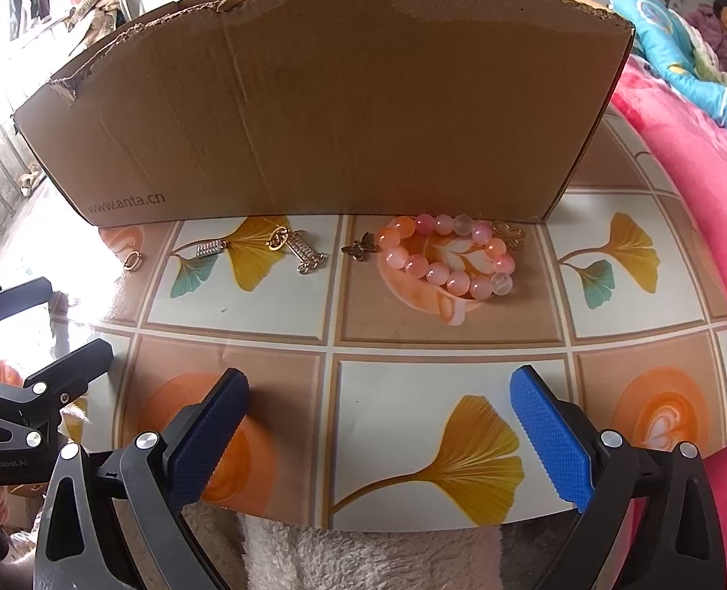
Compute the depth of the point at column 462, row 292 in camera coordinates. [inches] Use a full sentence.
The z-distance from the camera to the point at column 462, row 292 is 5.2 in.
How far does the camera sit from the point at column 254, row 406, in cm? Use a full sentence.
Looking through the camera, the point at column 254, row 406 is about 11.8 cm away.
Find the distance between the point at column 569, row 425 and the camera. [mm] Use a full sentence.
The point at column 569, row 425 sits 68 mm from the camera.
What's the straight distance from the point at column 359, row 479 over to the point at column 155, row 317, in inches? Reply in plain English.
Straight-line distance, the point at column 359, row 479 to the point at column 155, row 317: 5.0 in.
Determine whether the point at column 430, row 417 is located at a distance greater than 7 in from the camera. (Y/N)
N
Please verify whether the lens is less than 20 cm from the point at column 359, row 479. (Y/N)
Y
